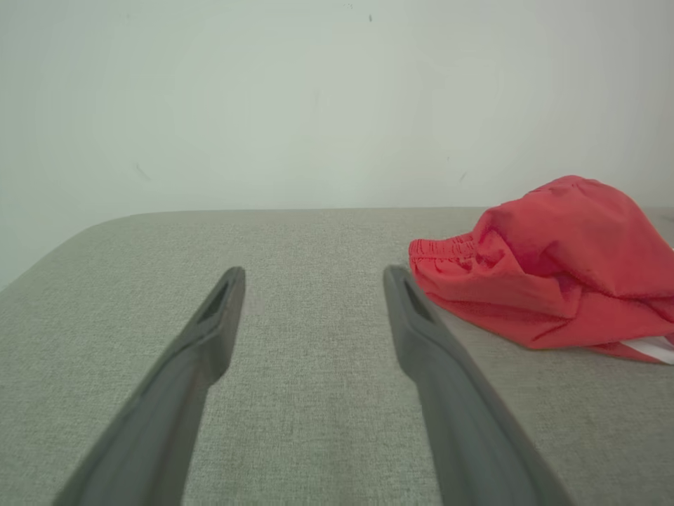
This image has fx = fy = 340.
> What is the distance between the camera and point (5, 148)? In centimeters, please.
Roughly 55.1 cm.
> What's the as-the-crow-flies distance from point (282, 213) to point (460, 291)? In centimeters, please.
Roughly 27.5 cm.
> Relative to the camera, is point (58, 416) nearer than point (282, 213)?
Yes.
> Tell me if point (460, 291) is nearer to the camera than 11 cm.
No.
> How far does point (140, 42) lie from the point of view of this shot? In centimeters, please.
Roughly 50.6 cm.
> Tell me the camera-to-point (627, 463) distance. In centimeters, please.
Roughly 18.7 cm.
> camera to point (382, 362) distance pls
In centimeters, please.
Roughly 23.4 cm.
